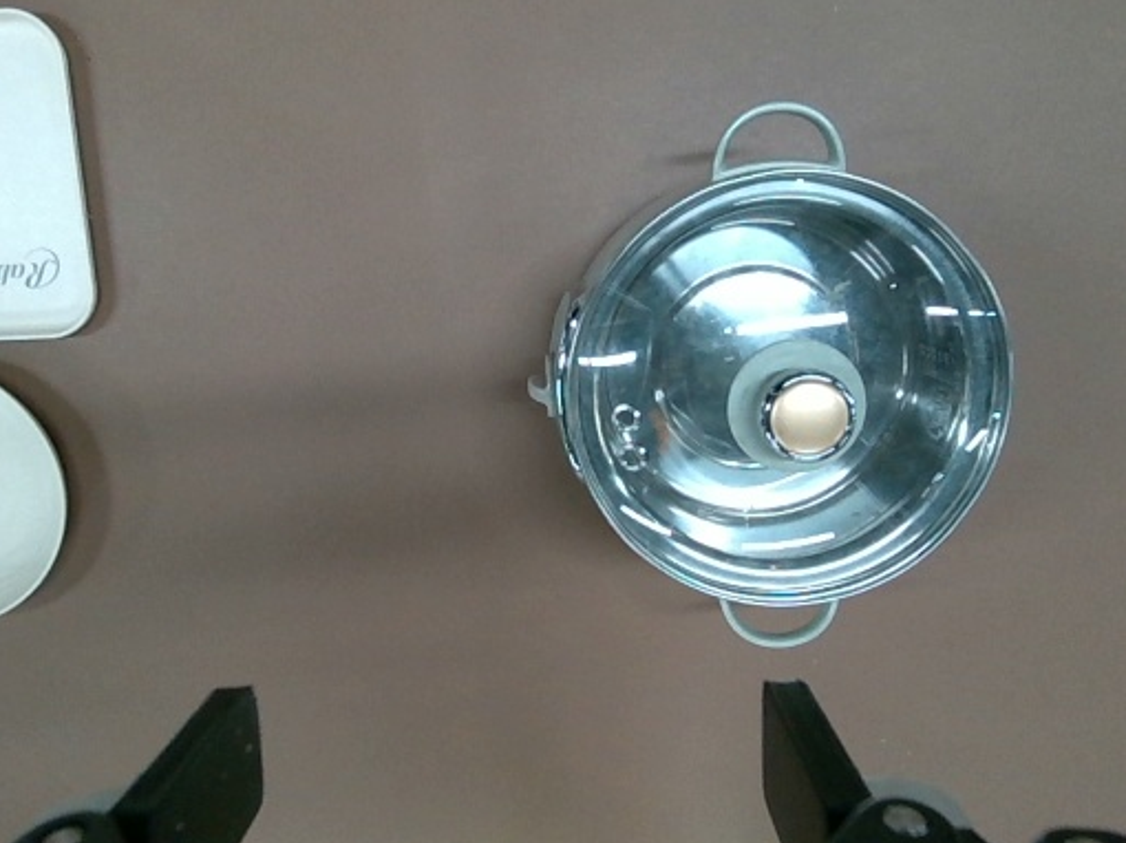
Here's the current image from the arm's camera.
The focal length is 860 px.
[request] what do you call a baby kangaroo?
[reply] a joey
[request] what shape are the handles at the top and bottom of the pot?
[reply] they're curved, open loops.
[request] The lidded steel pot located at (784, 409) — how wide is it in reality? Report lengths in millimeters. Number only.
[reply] 243
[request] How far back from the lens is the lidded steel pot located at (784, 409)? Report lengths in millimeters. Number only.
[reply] 415
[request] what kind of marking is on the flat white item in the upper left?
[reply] it has dark, cursive-style lettering that's upside down and cut off by the photo's edge.
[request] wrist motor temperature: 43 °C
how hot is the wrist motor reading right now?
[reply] 43 °C
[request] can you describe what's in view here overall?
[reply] a metal pot with a clear lid sits on a plain brown surface, over on the right. two pale items are partly cut off at the left edge. the dark gripper fingers poke in from the bottom.
